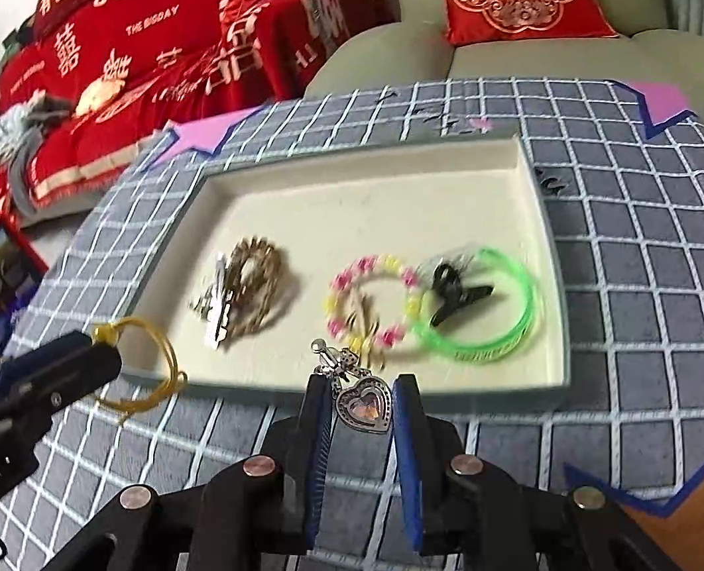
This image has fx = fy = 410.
| the silver heart pendant at x=365, y=405 depth from viewpoint | 0.119 meters |
| the spot at pixel x=650, y=256 depth from viewpoint | 0.225 meters |
| the spot at pixel x=181, y=352 depth from viewpoint | 0.277 meters |
| the spot at pixel x=406, y=356 depth from viewpoint | 0.230 meters |
| the spot at pixel x=600, y=112 depth from viewpoint | 0.337 meters |
| the spot at pixel x=93, y=169 depth from viewpoint | 1.197 meters |
